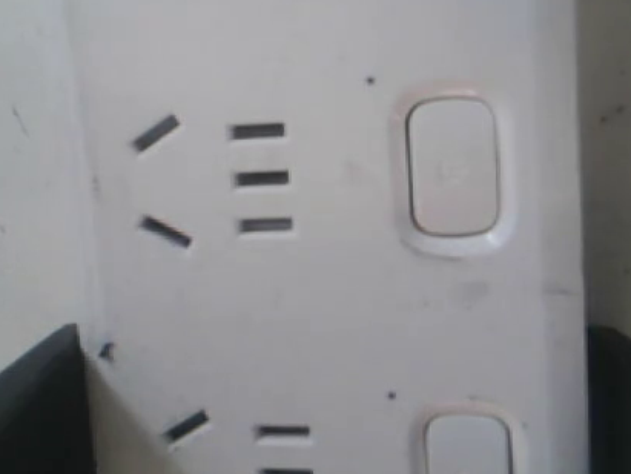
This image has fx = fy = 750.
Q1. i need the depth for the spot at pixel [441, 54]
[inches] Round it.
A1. about 3 inches

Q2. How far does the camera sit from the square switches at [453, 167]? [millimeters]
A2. about 85 millimeters

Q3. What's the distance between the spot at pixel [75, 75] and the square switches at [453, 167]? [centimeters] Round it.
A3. about 5 centimeters

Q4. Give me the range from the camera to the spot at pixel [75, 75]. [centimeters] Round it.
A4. about 9 centimeters

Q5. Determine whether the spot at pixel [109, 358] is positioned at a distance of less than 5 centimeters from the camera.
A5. no

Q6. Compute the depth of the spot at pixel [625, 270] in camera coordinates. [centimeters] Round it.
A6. about 11 centimeters

